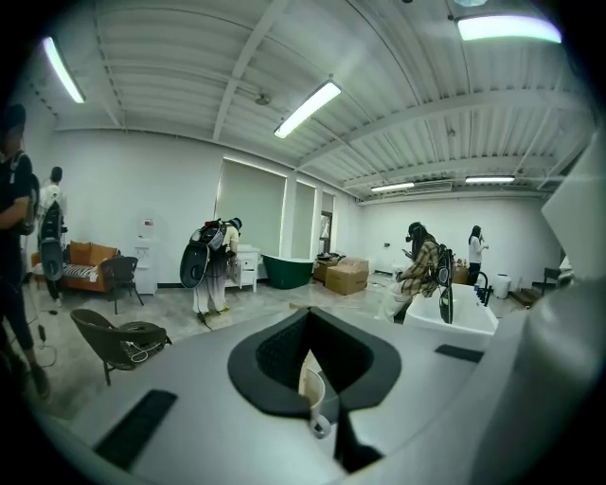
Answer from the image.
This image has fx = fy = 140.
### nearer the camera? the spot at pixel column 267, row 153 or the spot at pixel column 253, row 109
the spot at pixel column 253, row 109

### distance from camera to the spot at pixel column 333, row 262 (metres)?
roughly 3.32 m

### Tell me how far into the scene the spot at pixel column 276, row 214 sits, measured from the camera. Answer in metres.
roughly 3.39 m

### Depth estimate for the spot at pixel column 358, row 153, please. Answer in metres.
roughly 2.49 m

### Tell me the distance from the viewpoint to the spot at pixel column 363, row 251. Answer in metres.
roughly 5.17 m

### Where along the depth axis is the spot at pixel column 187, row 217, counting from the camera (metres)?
roughly 2.07 m

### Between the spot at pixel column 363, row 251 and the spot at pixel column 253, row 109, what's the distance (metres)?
roughly 5.22 m

